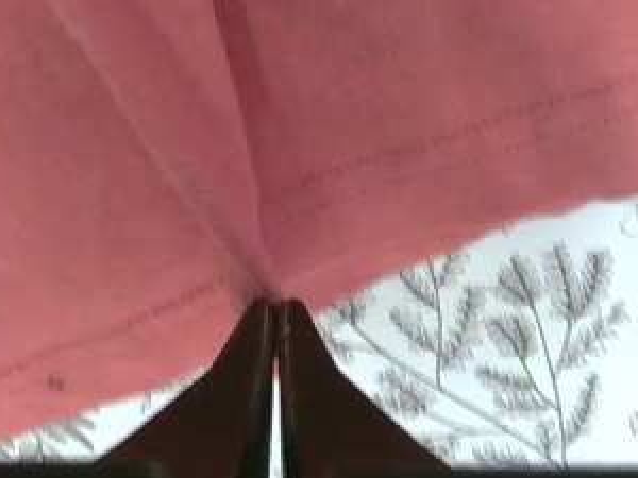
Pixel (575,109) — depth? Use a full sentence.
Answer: Seen from the camera, pixel (575,109) lies at a depth of 16.0 cm.
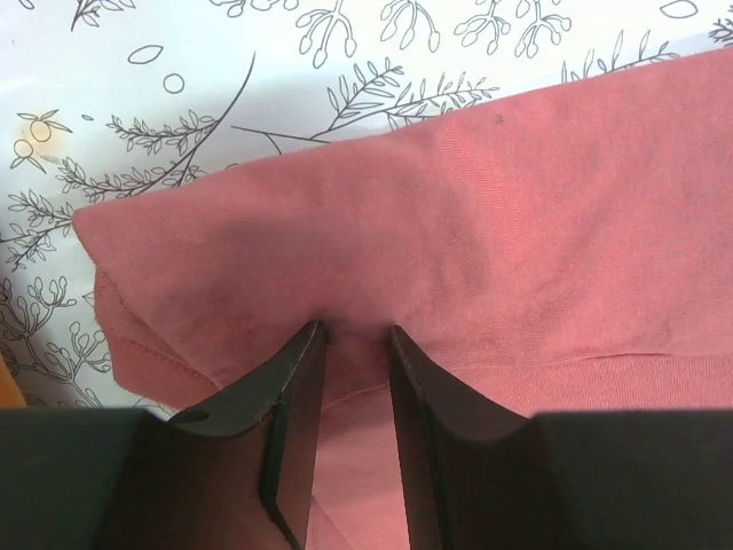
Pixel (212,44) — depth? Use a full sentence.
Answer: Seen from the camera, pixel (212,44) lies at a depth of 12.8 cm.
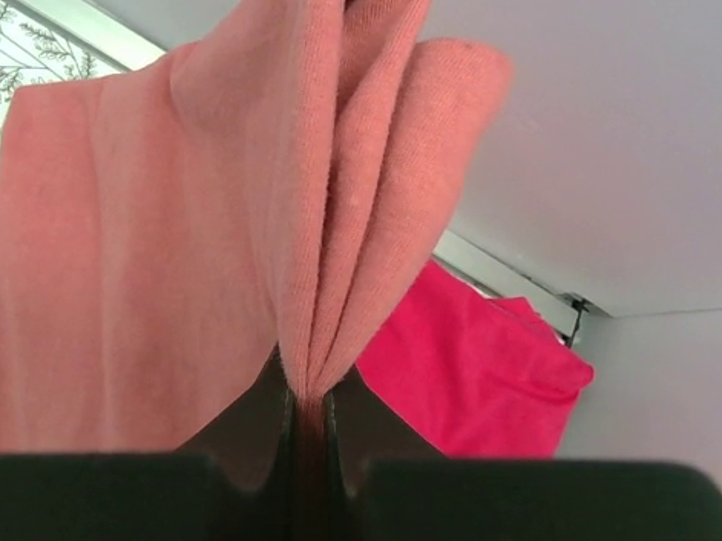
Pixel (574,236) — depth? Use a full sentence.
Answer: Seen from the camera, pixel (574,236) lies at a depth of 37.7 cm.
